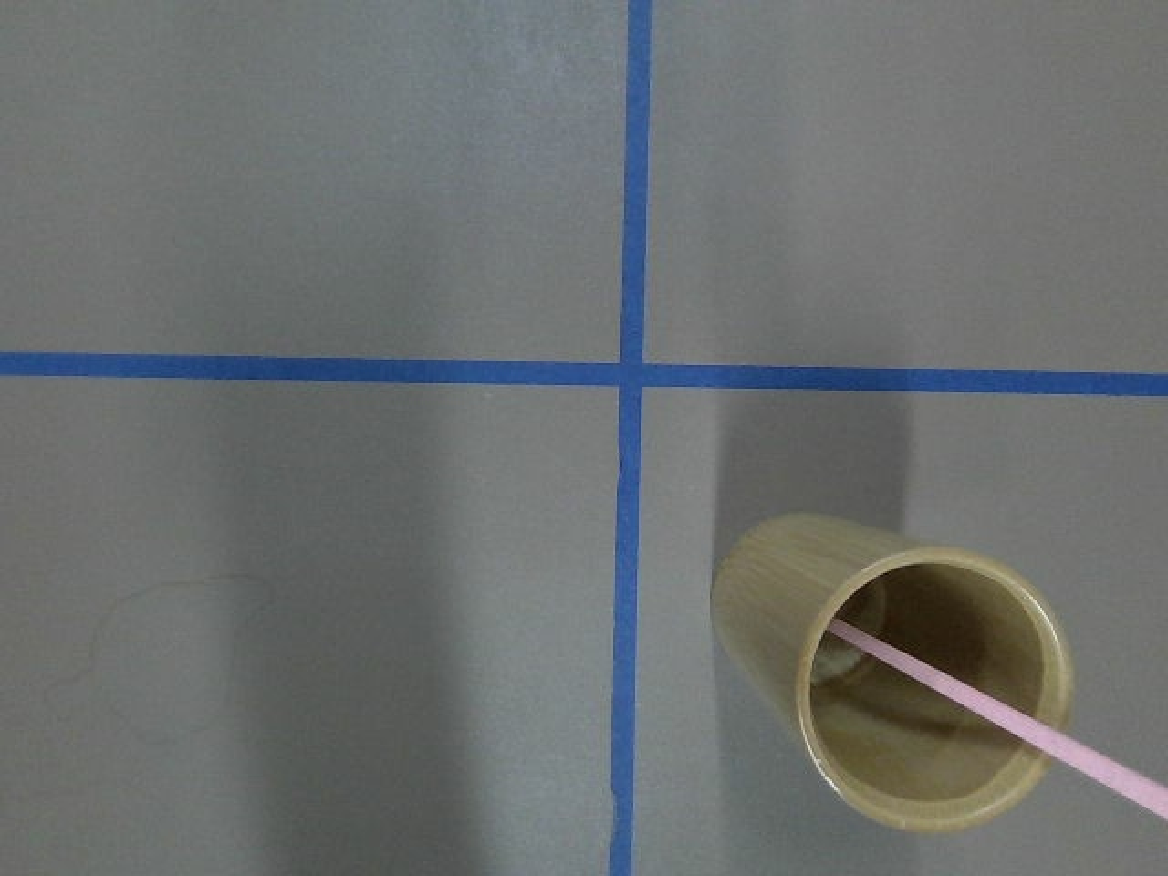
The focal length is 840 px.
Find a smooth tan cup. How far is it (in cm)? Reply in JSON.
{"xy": [902, 752], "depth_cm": 28.0}
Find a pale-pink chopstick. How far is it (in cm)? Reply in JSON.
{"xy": [1134, 785], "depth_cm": 21.5}
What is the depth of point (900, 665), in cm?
28.2
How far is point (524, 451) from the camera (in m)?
0.361
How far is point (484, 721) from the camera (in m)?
0.363
